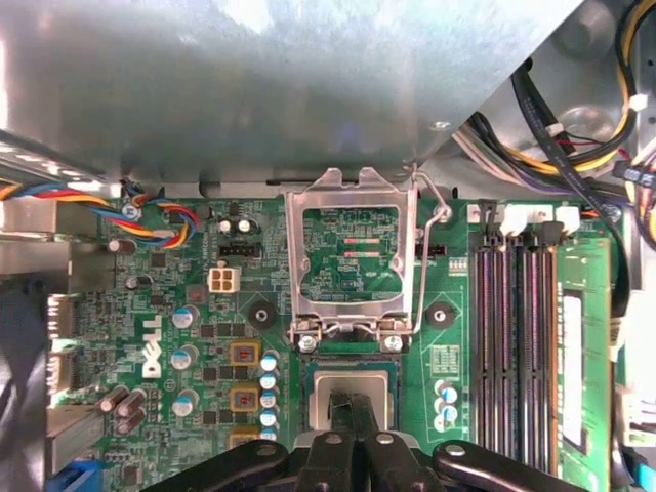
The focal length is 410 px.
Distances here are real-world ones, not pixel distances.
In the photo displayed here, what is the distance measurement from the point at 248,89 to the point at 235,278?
92mm

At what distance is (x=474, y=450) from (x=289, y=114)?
0.308 ft

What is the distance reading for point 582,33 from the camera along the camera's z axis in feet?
0.62

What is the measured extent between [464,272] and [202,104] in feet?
0.42

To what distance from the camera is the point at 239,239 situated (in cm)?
17.4

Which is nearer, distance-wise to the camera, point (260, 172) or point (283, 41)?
point (283, 41)

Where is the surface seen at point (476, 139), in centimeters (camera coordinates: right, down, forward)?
(5.9, -4.4, 16.1)

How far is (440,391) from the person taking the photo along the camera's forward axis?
171 millimetres

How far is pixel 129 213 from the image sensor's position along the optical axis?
0.17 metres

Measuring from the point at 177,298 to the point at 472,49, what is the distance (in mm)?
148

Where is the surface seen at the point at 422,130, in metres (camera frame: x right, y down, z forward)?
(0.026, -0.033, 0.112)

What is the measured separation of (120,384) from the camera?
0.564ft

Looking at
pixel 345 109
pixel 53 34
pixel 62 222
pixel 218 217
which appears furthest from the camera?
pixel 218 217

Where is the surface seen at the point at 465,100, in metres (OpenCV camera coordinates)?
(0.031, -0.034, 0.091)

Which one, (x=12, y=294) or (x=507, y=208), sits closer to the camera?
(x=12, y=294)

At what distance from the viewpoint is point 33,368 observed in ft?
0.39

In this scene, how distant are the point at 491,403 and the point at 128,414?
0.485 feet

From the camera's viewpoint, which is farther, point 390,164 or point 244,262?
point 244,262

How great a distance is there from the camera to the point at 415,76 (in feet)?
0.26

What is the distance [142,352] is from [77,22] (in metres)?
0.14

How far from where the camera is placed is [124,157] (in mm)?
141

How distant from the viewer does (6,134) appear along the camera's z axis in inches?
4.56

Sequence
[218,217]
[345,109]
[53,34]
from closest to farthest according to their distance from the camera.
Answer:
[53,34], [345,109], [218,217]
